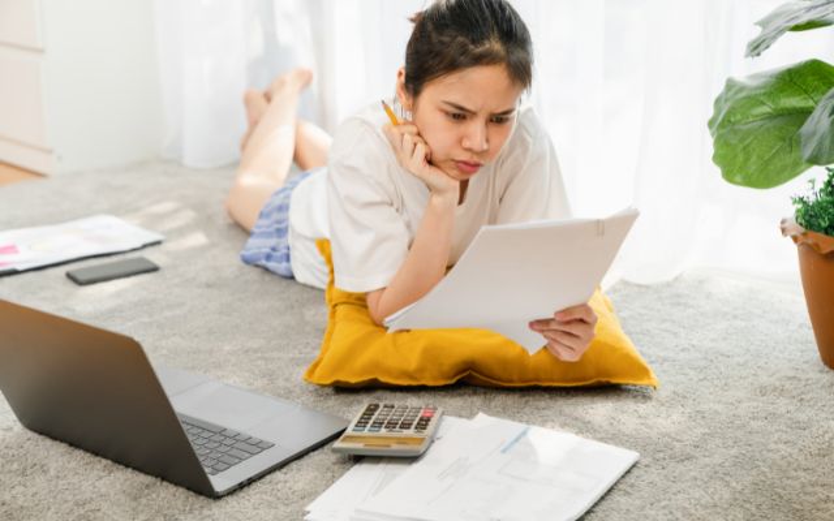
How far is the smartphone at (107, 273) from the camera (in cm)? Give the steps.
Edge pixels: (69, 279), (154, 262)
Actual size across the view ≈ 17.6 cm
Apparent size = √((154 − 69)² + (279 − 262)²) = 87 px
Focal length ≈ 1120 px
Distance from the camera = focal length × actual size / apparent size = 1120 × 17.6 / 87 = 226.6 cm
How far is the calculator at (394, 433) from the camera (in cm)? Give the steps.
Edge pixels: (333, 448), (441, 411)
Actual size across the view ≈ 15.0 cm
Apparent size = √((441 − 333)² + (448 − 411)²) = 114 px
Distance from the camera = focal length × actual size / apparent size = 1120 × 15.0 / 114 = 147.4 cm
